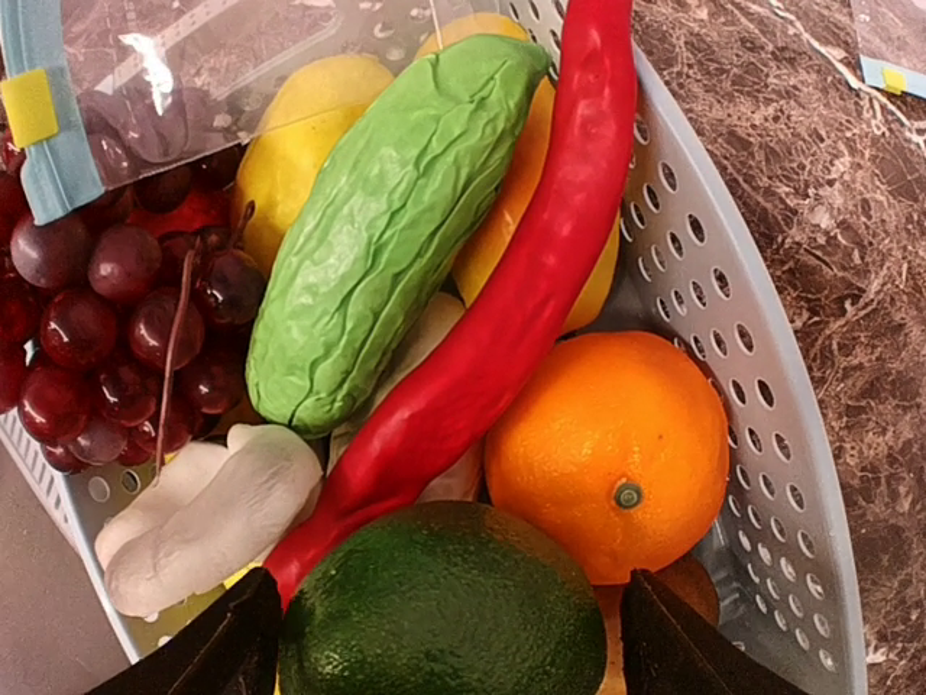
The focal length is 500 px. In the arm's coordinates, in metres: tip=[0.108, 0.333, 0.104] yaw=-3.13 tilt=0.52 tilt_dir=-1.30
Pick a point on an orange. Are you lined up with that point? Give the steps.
Orange: pixel (609, 455)
Going straight down, the gripper lands at: (451, 601)
Gap right in the picture ≈ 0.035 m
Gap up in the picture ≈ 0.028 m
Picture right, in the arm's axes = (cos(yaw), sin(yaw)) = (cos(-3.13), sin(-3.13)) = (-1.000, -0.012)
Picture up, in the arm's axes = (-sin(yaw), cos(yaw)) = (0.012, -1.000)
Move = gap right × picture right + gap up × picture up = 0.035 × (-1.000, -0.012) + 0.028 × (0.012, -1.000) = (-0.035, -0.028) m
New position = tip + move = (0.108, 0.333) + (-0.035, -0.028) = (0.073, 0.305) m
Length of the move = √((-0.035)² + (-0.028)²) = 0.045 m
Lined up (within 0.02 m)? 0.045 ≥ 0.02, so no
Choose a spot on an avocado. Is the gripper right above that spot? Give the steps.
Avocado: pixel (449, 597)
Going straight down, the gripper lands at: (451, 601)
Gap right in the picture ≈ 0.003 m
Gap up in the picture ≈ 0.012 m
Picture right, in the arm's axes = (cos(yaw), sin(yaw)) = (cos(-3.13), sin(-3.13)) = (-1.000, -0.012)
Picture up, in the arm's axes = (-sin(yaw), cos(yaw)) = (0.012, -1.000)
Move = gap right × picture right + gap up × picture up = 0.003 × (-1.000, -0.012) + 0.012 × (0.012, -1.000) = (-0.003, -0.012) m
New position = tip + move = (0.108, 0.333) + (-0.003, -0.012) = (0.105, 0.321) m
Length of the move = √((-0.003)² + (-0.012)²) = 0.012 m
Lined up (within 0.02 m)? 0.012 < 0.02, so yes
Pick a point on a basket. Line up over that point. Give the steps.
Basket: pixel (692, 285)
Going straight down, the gripper lands at: (451, 601)
Gap right in the picture ≈ 0.062 m
Gap up in the picture ≈ 0.070 m
Picture right, in the arm's axes = (cos(yaw), sin(yaw)) = (cos(-3.13), sin(-3.13)) = (-1.000, -0.012)
Picture up, in the arm's axes = (-sin(yaw), cos(yaw)) = (0.012, -1.000)
Move = gap right × picture right + gap up × picture up = 0.062 × (-1.000, -0.012) + 0.070 × (0.012, -1.000) = (-0.061, -0.071) m
New position = tip + move = (0.108, 0.333) + (-0.061, -0.071) = (0.047, 0.262) m
Length of the move = √((-0.061)² + (-0.071)²) = 0.094 m
Lined up before the move (within 0.02 m)? 0.094 ≥ 0.02, so no
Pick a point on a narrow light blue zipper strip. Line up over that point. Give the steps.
Narrow light blue zipper strip: pixel (62, 181)
Going straight down, the gripper lands at: (451, 601)
Gap right in the picture ≈ -0.084 m
Gap up in the picture ≈ 0.090 m
Picture right, in the arm's axes = (cos(yaw), sin(yaw)) = (cos(-3.13), sin(-3.13)) = (-1.000, -0.012)
Picture up, in the arm's axes = (-sin(yaw), cos(yaw)) = (0.012, -1.000)
Move = gap right × picture right + gap up × picture up = -0.084 × (-1.000, -0.012) + 0.090 × (0.012, -1.000) = (0.085, -0.089) m
New position = tip + move = (0.108, 0.333) + (0.085, -0.089) = (0.193, 0.244) m
Length of the move = √(0.085² + (-0.089)²) = 0.123 m
Lined up before the move (within 0.02 m)? 0.123 ≥ 0.02, so no
